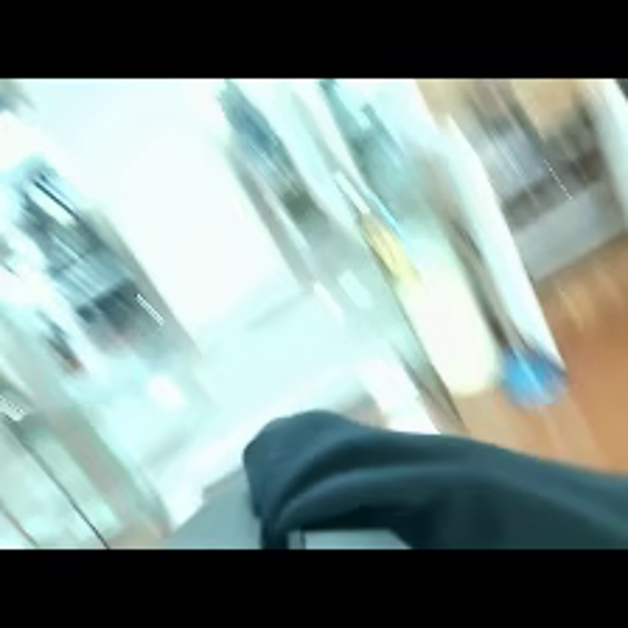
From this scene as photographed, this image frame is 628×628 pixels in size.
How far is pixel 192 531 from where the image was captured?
139 millimetres

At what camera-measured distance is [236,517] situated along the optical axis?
146 millimetres
